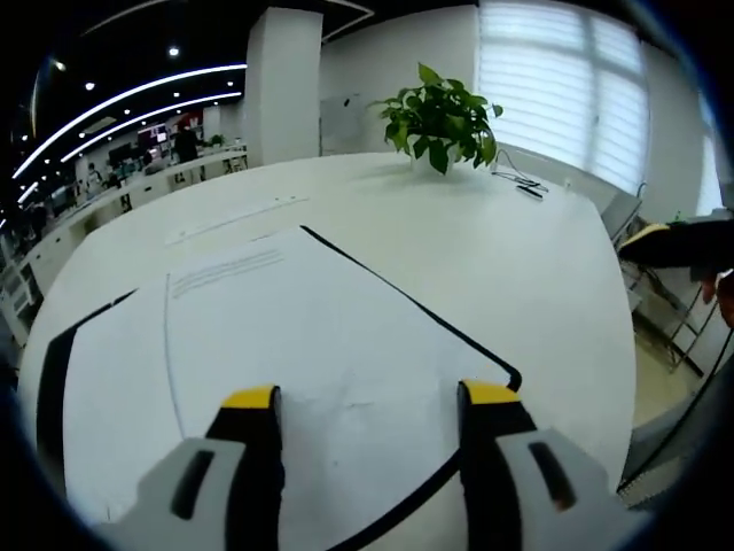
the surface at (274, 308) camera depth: 178 millimetres
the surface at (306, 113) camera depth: 2270 millimetres
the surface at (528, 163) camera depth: 1606 millimetres
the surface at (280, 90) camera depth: 1896 millimetres
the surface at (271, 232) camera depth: 315 millimetres
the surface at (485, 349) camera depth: 158 millimetres
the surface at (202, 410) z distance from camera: 100 millimetres
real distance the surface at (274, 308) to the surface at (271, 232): 173 millimetres
